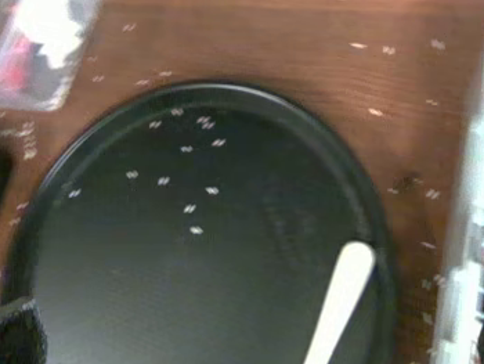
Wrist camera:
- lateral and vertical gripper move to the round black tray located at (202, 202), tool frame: 5.0cm left, then 13.0cm down
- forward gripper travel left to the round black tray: 27.7cm
